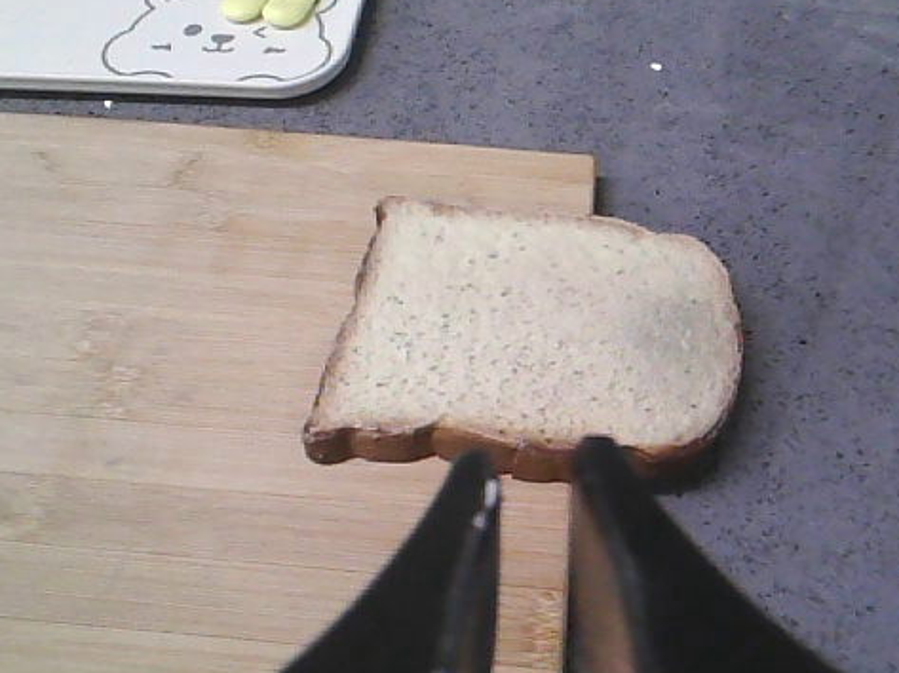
**Question:** Would you say the thick pale bread is wider than 10 centimeters? Answer in JSON.
**Answer:** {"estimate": true}

